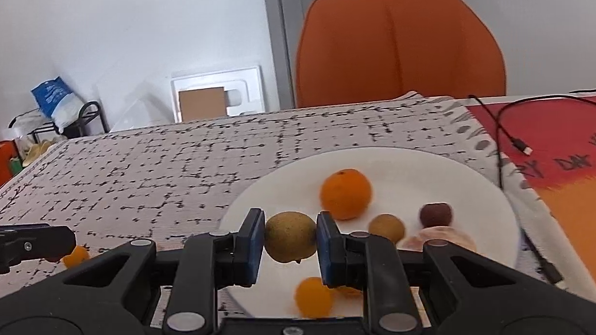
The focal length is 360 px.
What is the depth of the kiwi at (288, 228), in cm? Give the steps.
Real size ≈ 1.8 cm
Opposite edges: (288, 211), (290, 260)
Size in the image = √((290 - 288)² + (260 - 211)²) = 49 px
Distance = focal length · real size / size in the image = 360 · 1.8 / 49 = 13.2 cm
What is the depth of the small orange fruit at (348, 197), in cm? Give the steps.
Real size ≈ 3.9 cm
Opposite edges: (328, 177), (363, 212)
Size in the image = √((363 - 328)² + (212 - 177)²) = 49 px
Distance = focal length · real size / size in the image = 360 · 3.9 / 49 = 28.7 cm
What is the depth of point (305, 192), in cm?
30.0
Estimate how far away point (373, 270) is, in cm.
7.7
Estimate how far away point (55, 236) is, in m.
0.156
